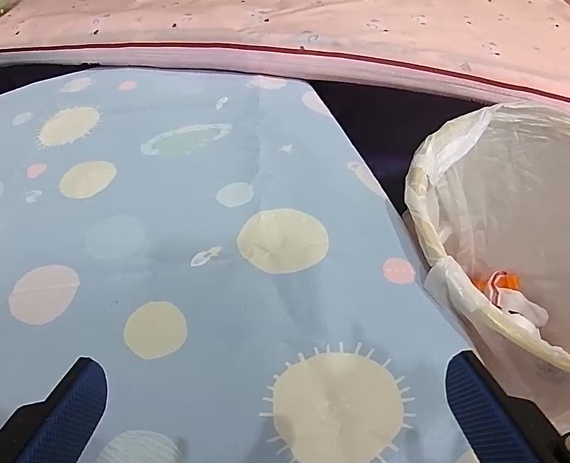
**Question:** For this image, determine the depth of the spot at 82,171. Report lengths in centimeters.
**Answer:** 30.8 cm

**Question:** From this vantage point, how far off is the spot at 403,70, in centimeters?
**Answer:** 36.5 cm

**Question:** What depth would a depth sensor at the camera report for the spot at 312,69, in centimeters?
**Answer:** 38.5 cm

**Question:** Which is the more distant of the spot at 300,7 and the spot at 370,396?
**Answer:** The spot at 300,7

**Question:** Could you tell me how far apart the spot at 300,7 and the spot at 312,69 really are, in centimeters?
**Answer:** 12.6 cm

**Question:** For the log: distance between the spot at 379,163 and the spot at 370,396, in centimeters?
**Answer:** 47.5 cm

**Question:** Tell me the distance between the spot at 403,70 and the spot at 393,247. Report lengths in centimeters.
**Answer:** 19.8 cm

**Question:** For the spot at 379,163 and the spot at 393,247, which is farther from the camera?
**Answer:** The spot at 379,163

